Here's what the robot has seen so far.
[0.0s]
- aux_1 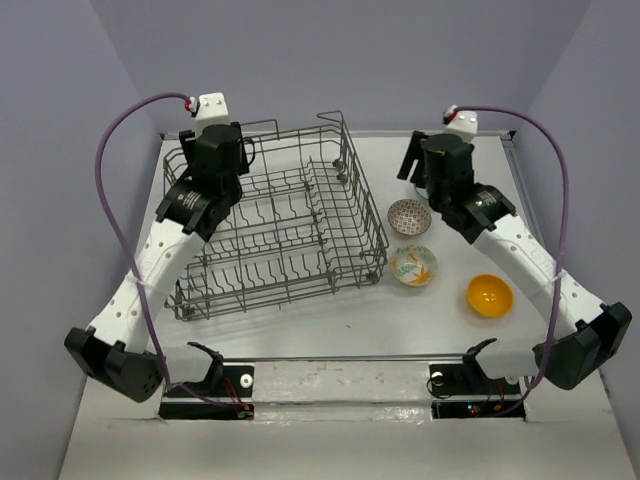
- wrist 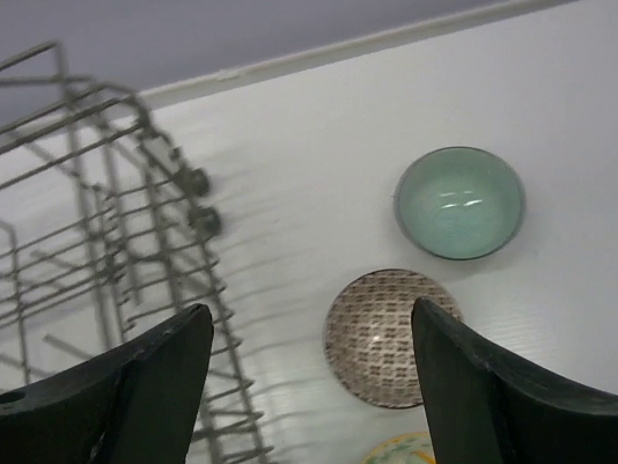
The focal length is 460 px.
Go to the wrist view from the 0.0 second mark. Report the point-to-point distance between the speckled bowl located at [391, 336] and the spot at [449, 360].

approx. 0.330 m

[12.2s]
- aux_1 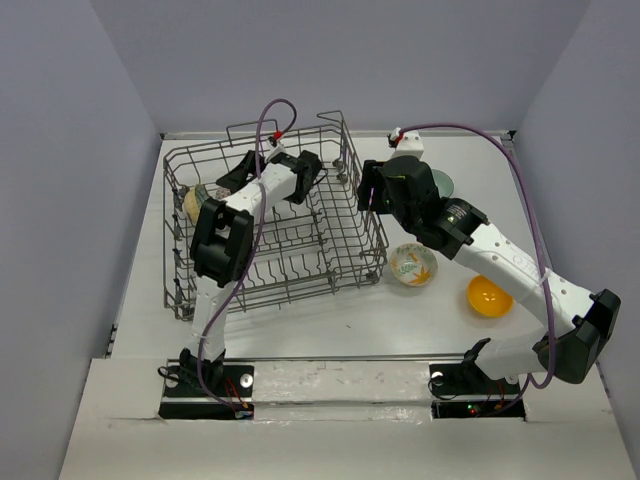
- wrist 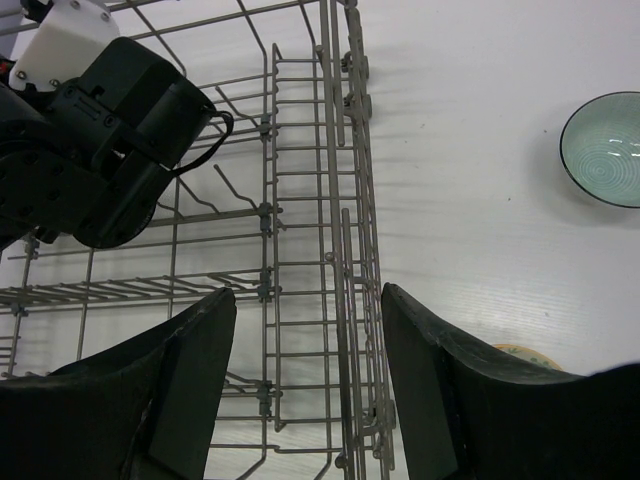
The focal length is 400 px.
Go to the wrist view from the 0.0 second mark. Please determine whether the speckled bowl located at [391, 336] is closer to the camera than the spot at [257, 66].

yes

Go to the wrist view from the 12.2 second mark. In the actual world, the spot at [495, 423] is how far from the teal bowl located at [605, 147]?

approx. 0.428 m

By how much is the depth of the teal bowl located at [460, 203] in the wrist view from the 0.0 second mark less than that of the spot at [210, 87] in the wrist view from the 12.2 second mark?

0.067 m

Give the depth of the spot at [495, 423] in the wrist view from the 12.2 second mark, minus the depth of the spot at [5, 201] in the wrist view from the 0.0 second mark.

-0.521 m

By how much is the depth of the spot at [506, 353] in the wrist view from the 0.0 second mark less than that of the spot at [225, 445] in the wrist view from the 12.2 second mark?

0.295 m

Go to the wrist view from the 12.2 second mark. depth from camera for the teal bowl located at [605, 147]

approx. 0.380 m

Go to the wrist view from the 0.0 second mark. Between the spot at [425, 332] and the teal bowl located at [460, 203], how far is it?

approx. 0.333 m

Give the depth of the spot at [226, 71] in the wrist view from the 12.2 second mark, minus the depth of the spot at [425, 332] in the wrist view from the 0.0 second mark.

0.380 m

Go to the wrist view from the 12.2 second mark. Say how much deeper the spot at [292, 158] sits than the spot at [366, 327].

approx. 0.065 m

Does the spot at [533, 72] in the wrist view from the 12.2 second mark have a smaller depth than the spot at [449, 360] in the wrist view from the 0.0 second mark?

no

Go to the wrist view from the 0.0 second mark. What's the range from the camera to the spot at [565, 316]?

approx. 0.403 m

